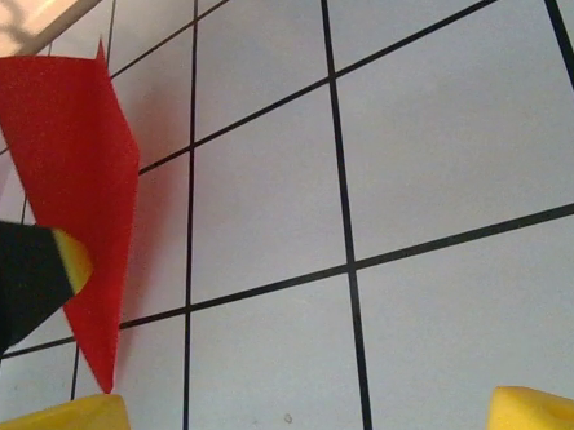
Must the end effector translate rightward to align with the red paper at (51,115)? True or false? false
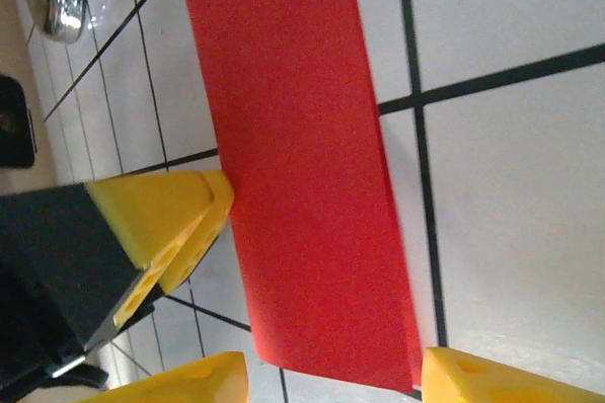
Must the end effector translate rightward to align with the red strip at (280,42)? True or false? false
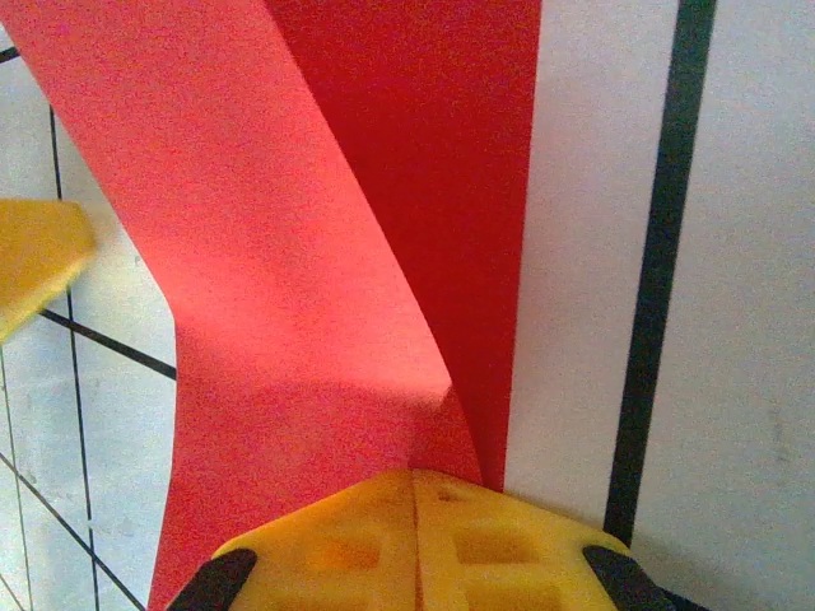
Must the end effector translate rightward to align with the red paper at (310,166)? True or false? false
